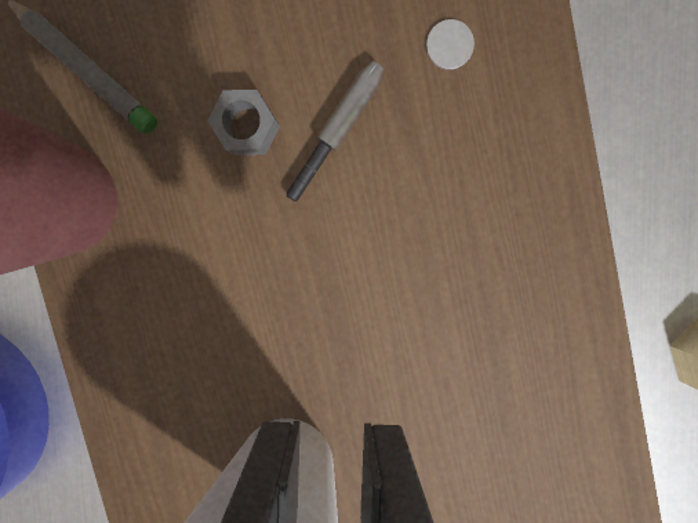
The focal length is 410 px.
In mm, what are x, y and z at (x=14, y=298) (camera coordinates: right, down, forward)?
(-165, 18, 203)

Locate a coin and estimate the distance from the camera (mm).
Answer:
(450, 44), 188 mm

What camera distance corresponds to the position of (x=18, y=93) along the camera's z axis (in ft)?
0.639

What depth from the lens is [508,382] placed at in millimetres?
202

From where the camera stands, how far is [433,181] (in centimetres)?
19.5

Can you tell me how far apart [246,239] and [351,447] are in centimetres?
11.6

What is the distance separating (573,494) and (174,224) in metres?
0.239

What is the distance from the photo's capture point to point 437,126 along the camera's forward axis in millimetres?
193

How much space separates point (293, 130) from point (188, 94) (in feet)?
0.170

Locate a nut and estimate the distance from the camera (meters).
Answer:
[231,109], 0.186 meters

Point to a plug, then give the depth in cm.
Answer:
[338,124], 18.3 cm

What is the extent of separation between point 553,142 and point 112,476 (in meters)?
0.273

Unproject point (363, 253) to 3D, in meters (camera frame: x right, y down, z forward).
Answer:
(0.007, -0.004, 0.198)

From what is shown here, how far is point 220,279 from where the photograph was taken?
0.658ft

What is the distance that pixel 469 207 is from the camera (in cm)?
19.5

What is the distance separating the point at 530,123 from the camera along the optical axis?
0.192 metres

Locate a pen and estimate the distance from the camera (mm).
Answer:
(84,68), 184 mm

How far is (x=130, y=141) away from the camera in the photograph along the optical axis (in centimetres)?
19.6
